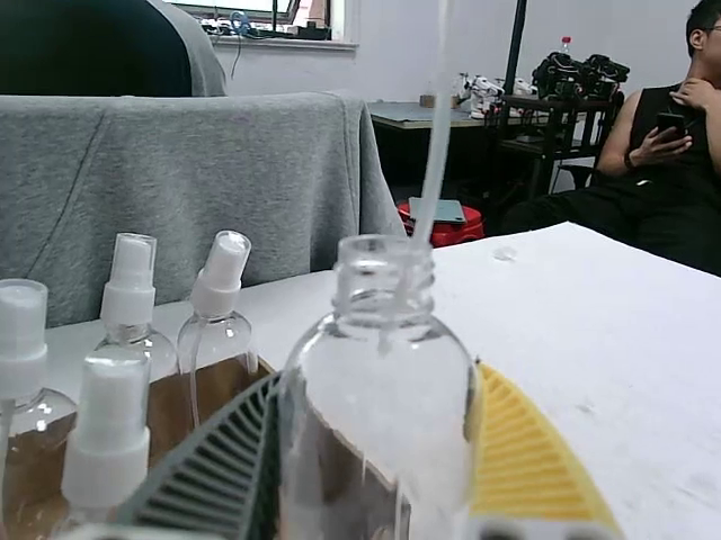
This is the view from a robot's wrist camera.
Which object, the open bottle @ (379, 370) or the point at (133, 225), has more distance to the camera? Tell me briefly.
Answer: The point at (133, 225) sits farther back.
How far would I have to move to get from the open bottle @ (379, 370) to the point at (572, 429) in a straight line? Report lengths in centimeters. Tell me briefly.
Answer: 36.8cm
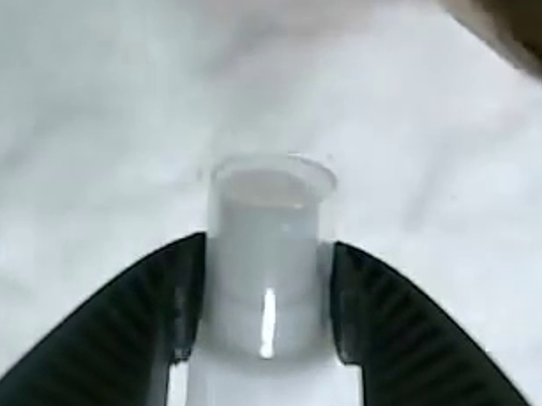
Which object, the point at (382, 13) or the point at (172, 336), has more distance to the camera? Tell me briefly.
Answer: The point at (382, 13) sits farther back.
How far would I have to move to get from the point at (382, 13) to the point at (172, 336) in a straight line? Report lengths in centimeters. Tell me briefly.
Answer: 7.7cm
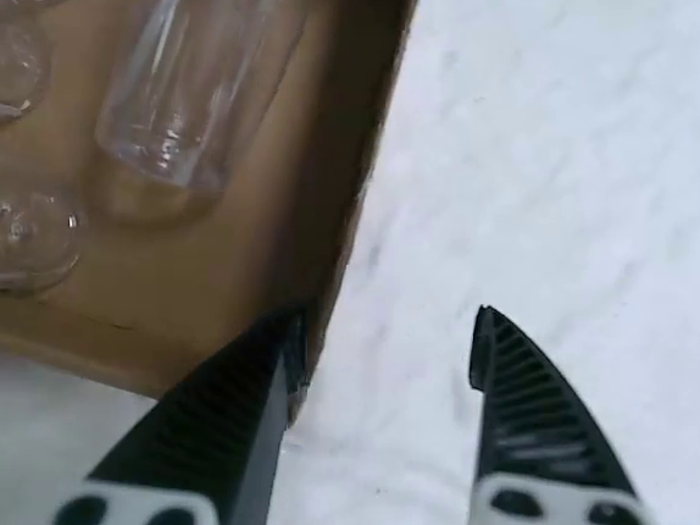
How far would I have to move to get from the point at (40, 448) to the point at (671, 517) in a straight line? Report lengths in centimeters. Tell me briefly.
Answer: 21.6cm
